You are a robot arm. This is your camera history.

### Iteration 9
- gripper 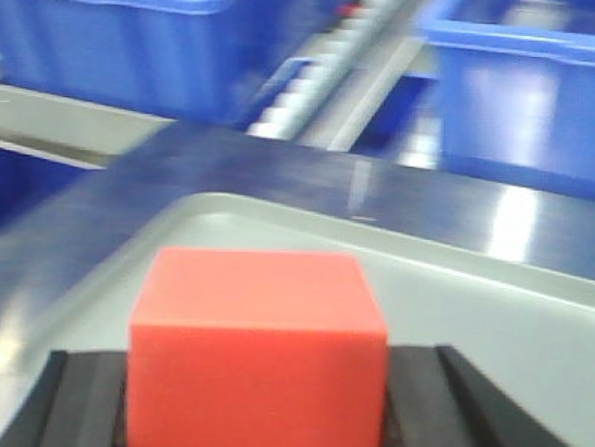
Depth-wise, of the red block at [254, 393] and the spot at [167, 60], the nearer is the red block at [254, 393].

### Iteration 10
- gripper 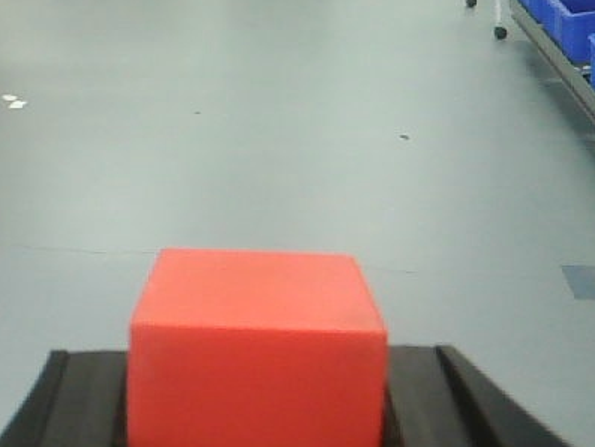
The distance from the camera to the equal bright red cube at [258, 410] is 104 mm.
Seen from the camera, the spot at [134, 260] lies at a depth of 1841 mm.
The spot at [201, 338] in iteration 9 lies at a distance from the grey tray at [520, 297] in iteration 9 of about 423 mm.

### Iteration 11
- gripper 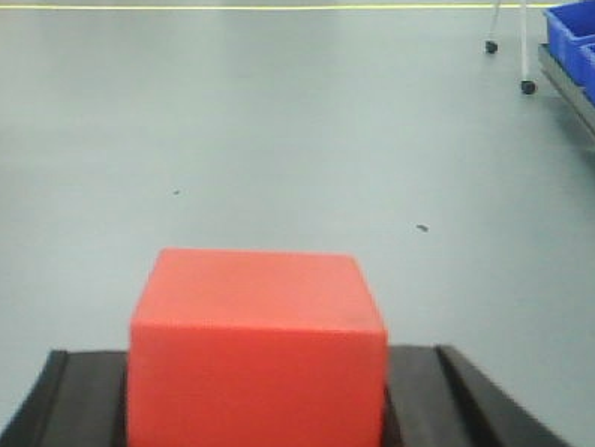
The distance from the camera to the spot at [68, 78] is 3050 mm.
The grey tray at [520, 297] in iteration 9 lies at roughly 489 mm from the camera.
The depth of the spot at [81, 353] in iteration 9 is 110 mm.
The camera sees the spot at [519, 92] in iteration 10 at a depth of 2689 mm.
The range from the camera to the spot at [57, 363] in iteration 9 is 107 mm.
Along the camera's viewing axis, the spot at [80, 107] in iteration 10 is 2631 mm out.
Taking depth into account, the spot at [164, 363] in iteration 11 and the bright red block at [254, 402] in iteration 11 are 14 mm apart.
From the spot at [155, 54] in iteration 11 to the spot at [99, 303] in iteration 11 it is 1814 mm.
